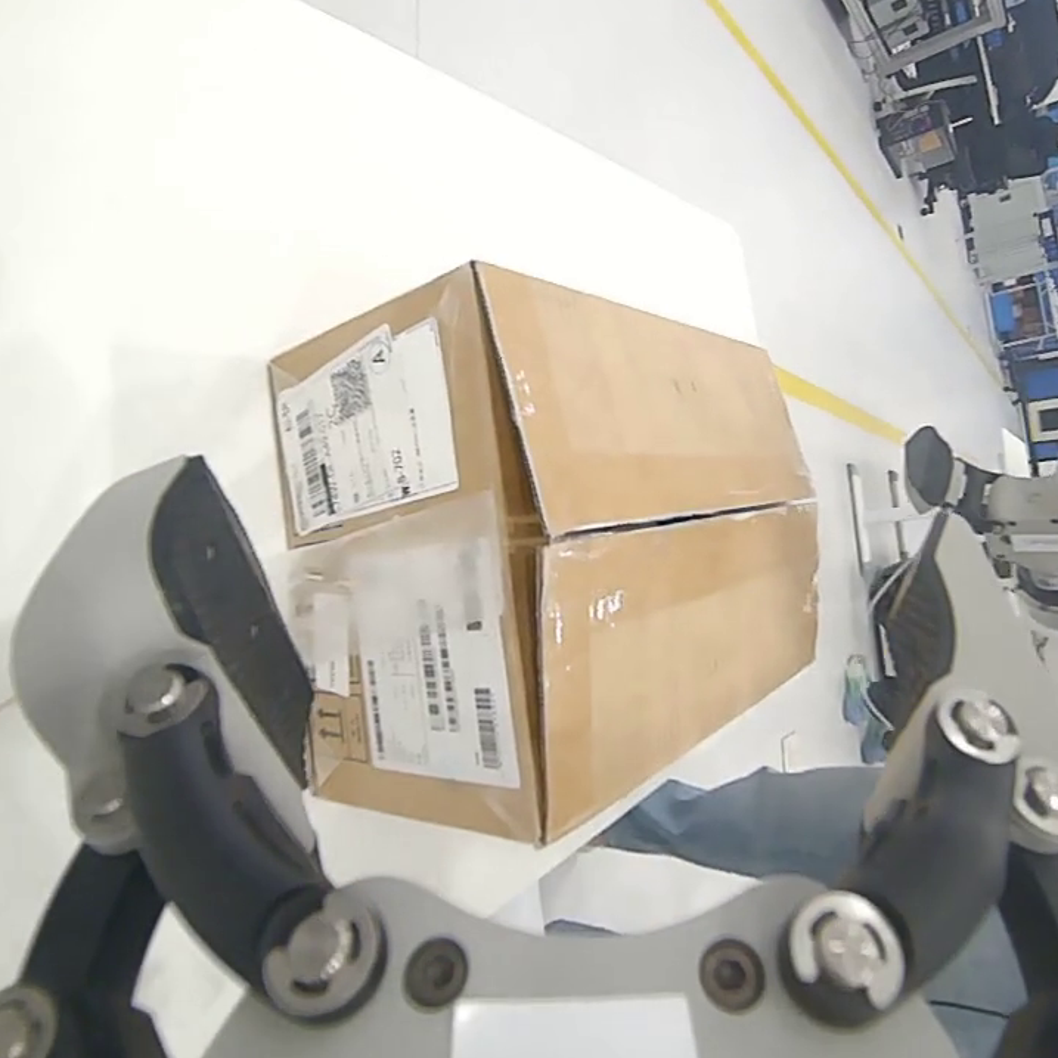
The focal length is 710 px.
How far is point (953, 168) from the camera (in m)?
5.380
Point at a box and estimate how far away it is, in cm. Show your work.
Pixel: (552, 523)
Endpoints: (526, 276), (578, 822)
Size in pixels = √((578 - 526)² + (822 - 276)²) = 548 px
Actual size ≈ 22.9 cm
Depth = focal length × actual size / size in pixels = 710 × 22.9 / 548 = 29.7 cm
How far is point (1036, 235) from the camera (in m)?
6.257
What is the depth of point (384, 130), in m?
0.467
